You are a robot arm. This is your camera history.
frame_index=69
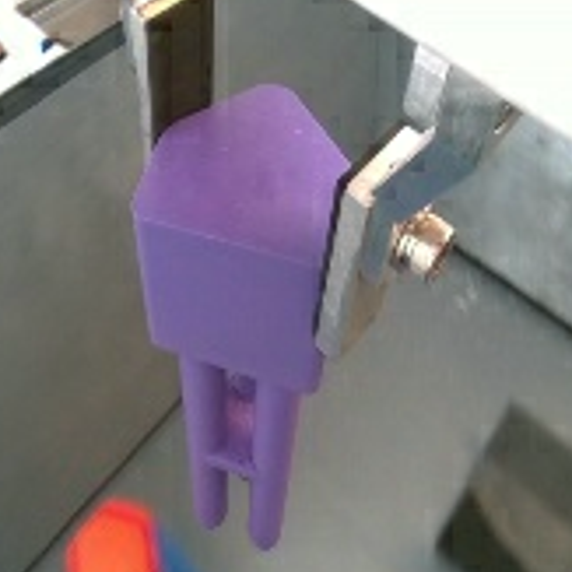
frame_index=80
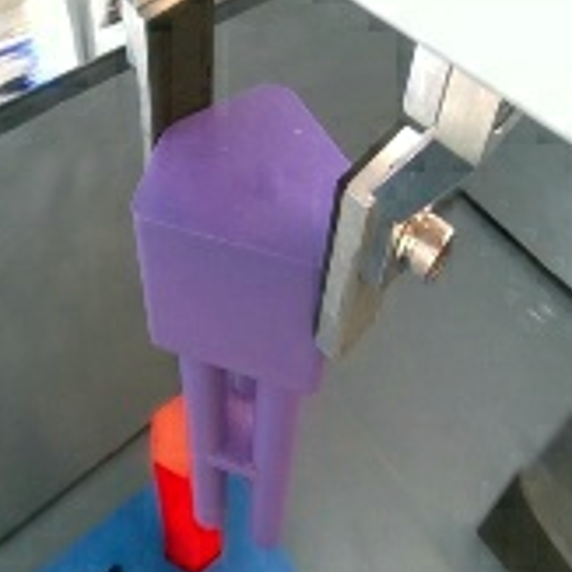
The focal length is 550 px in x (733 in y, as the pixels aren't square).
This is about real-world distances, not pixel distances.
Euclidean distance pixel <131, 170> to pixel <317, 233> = 12.8 in
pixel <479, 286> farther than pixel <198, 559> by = 9.4 in
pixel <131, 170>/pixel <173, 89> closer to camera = pixel <173, 89>
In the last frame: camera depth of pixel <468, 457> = 18.8 in
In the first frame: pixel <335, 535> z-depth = 16.4 in
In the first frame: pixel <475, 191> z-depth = 22.6 in
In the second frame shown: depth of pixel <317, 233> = 6.0 in
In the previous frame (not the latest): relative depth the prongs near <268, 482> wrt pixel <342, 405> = -10.1 in
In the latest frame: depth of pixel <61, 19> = 22.0 in
